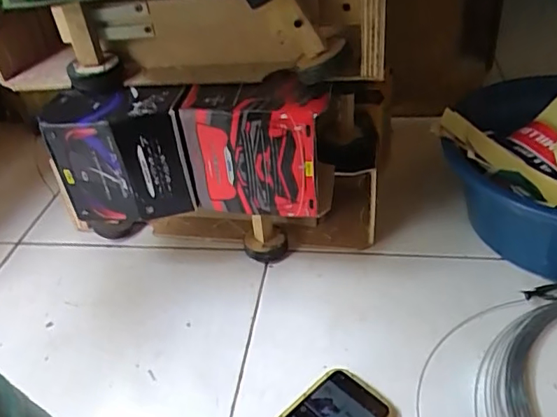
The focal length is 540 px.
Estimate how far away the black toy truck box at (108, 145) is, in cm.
62.0
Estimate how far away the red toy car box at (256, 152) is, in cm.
60.5
